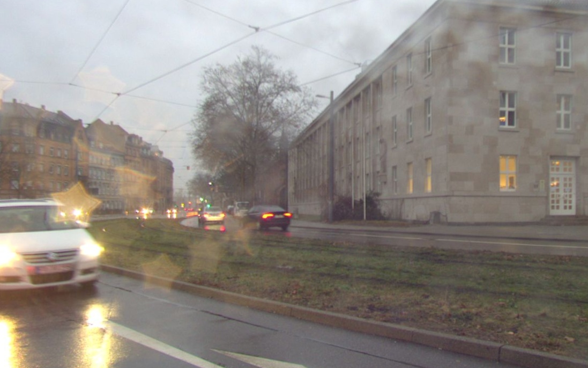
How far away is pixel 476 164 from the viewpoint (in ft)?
93.5

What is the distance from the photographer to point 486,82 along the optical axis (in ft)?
94.7

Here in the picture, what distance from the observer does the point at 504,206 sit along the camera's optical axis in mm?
28592

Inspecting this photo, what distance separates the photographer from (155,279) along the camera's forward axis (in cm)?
1002

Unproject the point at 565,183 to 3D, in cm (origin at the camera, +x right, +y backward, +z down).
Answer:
(1570, -2948, -5)

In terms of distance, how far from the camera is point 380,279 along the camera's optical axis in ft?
31.6

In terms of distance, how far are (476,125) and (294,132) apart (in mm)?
26256

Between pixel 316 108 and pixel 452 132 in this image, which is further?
pixel 316 108

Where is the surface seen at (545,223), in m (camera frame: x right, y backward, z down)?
(13.76, -27.95, 2.13)

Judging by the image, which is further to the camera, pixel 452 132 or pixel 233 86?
pixel 233 86

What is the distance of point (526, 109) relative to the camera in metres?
29.1

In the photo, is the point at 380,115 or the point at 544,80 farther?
the point at 380,115

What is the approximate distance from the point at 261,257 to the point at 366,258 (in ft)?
9.98

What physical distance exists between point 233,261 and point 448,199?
17.4m

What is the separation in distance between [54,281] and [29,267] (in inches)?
17.4

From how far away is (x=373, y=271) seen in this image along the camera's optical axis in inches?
452

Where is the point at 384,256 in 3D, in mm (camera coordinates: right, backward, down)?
(2548, -14762, 1977)

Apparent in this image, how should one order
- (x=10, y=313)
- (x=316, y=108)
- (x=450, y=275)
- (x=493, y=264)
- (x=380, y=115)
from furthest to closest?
(x=316, y=108)
(x=380, y=115)
(x=493, y=264)
(x=450, y=275)
(x=10, y=313)

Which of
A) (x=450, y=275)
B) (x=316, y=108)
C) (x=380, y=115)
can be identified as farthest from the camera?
(x=316, y=108)

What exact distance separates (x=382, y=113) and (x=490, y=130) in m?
12.8

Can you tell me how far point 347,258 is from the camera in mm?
14064

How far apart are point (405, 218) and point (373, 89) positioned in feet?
43.5

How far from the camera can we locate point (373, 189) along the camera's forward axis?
43.5 m
